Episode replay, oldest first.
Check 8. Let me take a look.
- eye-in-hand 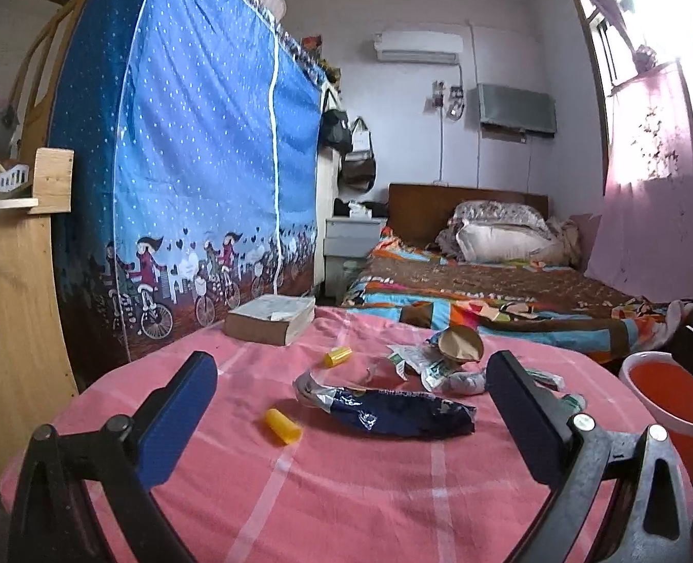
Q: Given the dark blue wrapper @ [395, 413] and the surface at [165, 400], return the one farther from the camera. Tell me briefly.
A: The dark blue wrapper @ [395, 413], I'd say.
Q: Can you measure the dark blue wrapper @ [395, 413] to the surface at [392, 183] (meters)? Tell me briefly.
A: Around 2.53 meters, point to point.
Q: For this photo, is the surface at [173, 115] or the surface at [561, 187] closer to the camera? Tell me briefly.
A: It looks like the surface at [173, 115] is nearer.
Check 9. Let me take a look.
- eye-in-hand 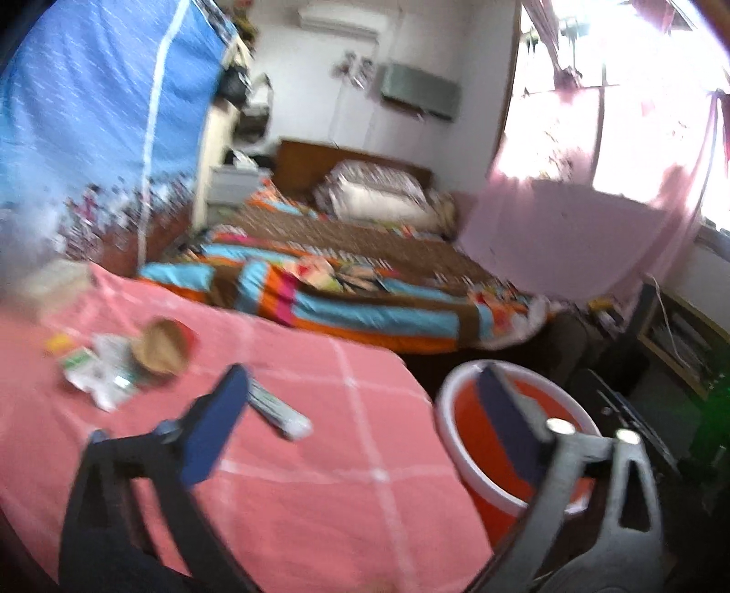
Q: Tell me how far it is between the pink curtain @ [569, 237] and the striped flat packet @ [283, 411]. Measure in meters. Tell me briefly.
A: Roughly 1.35 meters.
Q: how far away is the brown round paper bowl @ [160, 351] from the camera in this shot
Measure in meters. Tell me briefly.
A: Around 0.18 meters.
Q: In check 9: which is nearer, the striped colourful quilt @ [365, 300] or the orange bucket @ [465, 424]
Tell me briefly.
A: The orange bucket is closer to the camera.
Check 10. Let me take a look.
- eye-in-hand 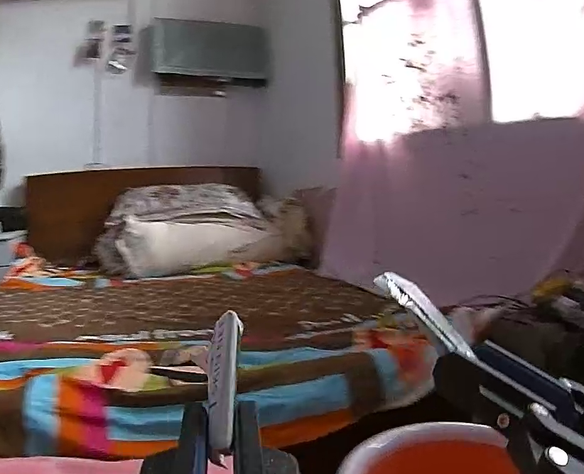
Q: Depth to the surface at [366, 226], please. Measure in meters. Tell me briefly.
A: 1.78 meters.
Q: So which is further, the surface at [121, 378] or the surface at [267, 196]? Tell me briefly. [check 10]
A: the surface at [267, 196]
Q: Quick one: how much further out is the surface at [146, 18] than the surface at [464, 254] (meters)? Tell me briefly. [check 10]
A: 1.07 meters, approximately.
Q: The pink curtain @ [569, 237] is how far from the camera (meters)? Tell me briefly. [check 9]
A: 1.01 meters or so.
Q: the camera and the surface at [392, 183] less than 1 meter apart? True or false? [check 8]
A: false
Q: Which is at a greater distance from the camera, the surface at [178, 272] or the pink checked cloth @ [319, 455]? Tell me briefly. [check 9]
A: The more distant is the surface at [178, 272].
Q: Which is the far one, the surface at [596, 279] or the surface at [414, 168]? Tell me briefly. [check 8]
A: The surface at [414, 168].
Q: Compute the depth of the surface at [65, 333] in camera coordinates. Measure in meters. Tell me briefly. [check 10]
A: About 1.00 meters.
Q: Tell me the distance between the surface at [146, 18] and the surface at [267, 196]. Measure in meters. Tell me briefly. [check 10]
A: About 1.40 meters, straight-line.
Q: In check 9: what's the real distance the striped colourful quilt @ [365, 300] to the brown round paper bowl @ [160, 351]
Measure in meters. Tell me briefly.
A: I get 0.49 meters.
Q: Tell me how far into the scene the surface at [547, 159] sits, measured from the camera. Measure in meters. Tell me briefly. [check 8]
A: That's 2.25 meters.
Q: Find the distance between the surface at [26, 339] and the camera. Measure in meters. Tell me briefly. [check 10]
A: Roughly 0.89 meters.
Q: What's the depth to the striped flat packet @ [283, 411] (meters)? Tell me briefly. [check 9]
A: Looks like 0.20 meters.
